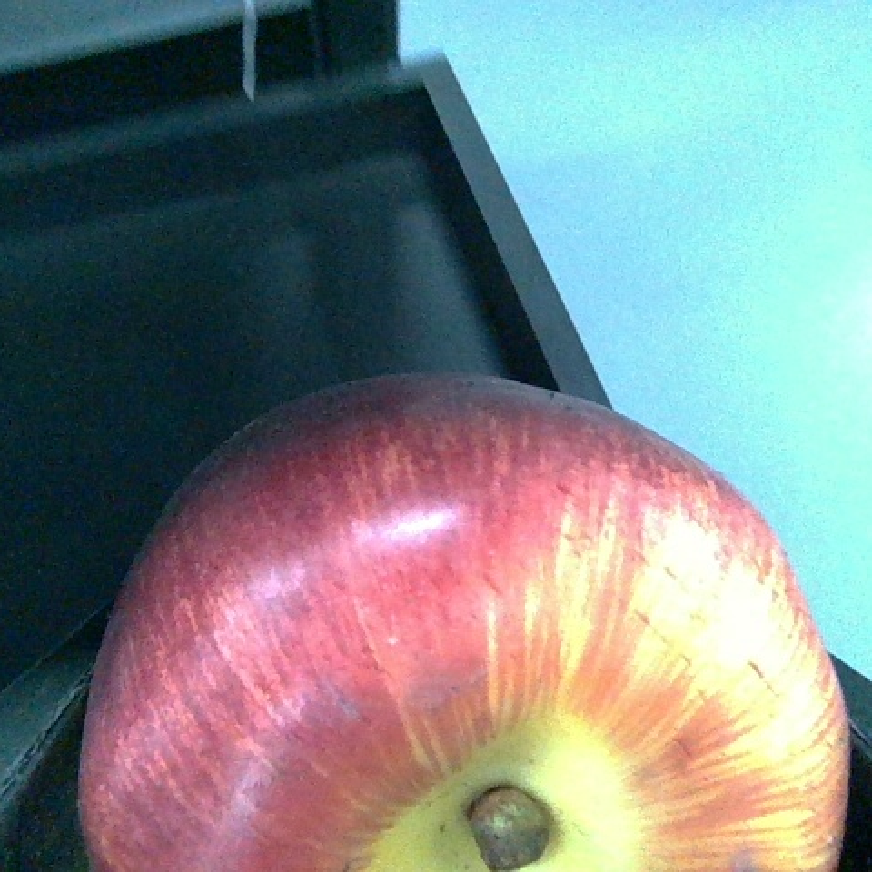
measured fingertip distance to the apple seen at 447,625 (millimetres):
46
